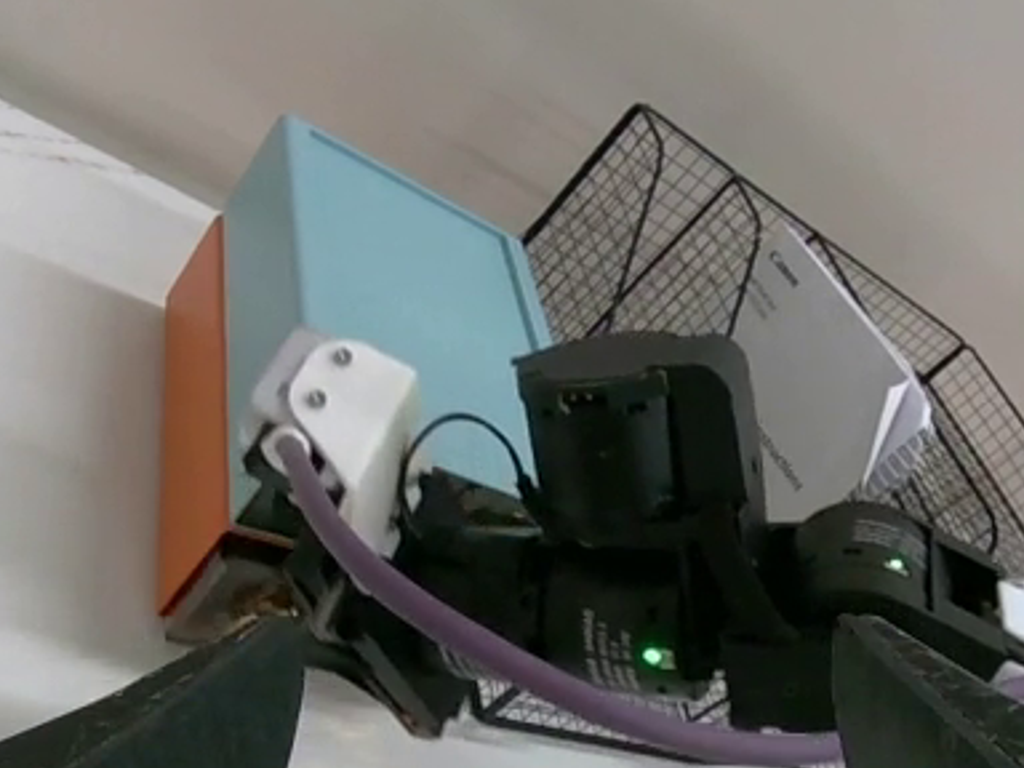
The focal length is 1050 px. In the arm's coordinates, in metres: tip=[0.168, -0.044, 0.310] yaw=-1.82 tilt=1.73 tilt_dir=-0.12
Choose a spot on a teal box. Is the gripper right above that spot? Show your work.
Teal box: pixel (393, 270)
Going straight down, the gripper lands: below the picture
Offset right in the picture ≈ 0.003 m
Offset up in the picture ≈ 0.377 m
Picture right, in the arm's axes = (cos(yaw), sin(yaw)) = (cos(-1.82), sin(-1.82)) = (-0.247, -0.969)
Picture up, in the arm's axes = (-sin(yaw), cos(yaw)) = (0.969, -0.247)
Move = offset right × picture right + offset up × picture up = 0.003 × (-0.247, -0.969) + 0.377 × (0.969, -0.247) = (0.365, -0.096) m
Goal = tip + move = (0.168, -0.044) + (0.365, -0.096) = (0.533, -0.140) m
Distance to move = √(0.365² + (-0.096)²) = 0.377 m
Lined up (within 0.02 m)? 0.377 ≥ 0.02, so no
